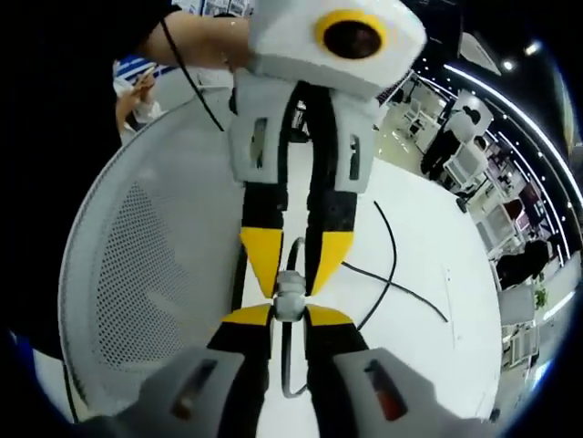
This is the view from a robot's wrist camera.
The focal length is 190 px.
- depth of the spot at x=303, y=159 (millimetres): 547
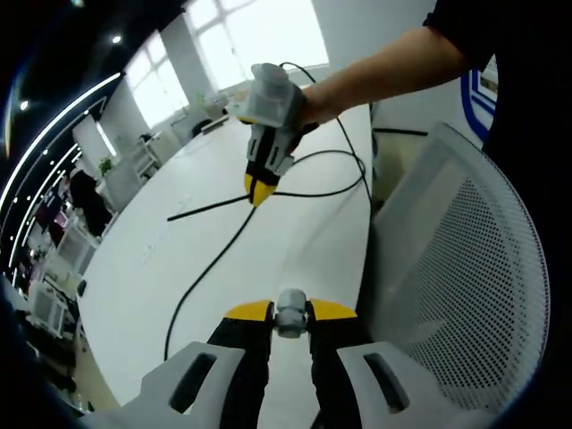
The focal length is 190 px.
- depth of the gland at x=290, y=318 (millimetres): 104
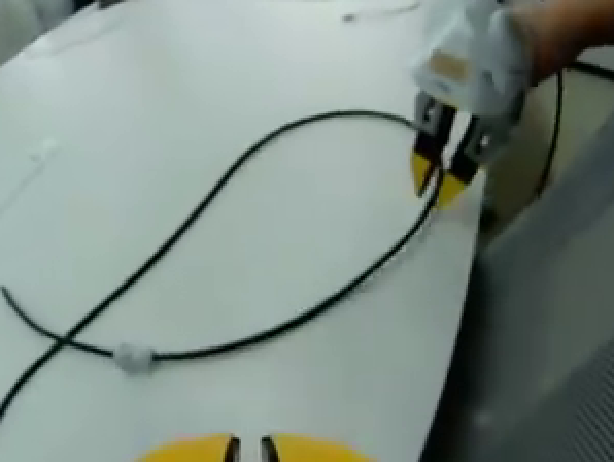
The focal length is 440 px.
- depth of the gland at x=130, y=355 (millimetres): 327
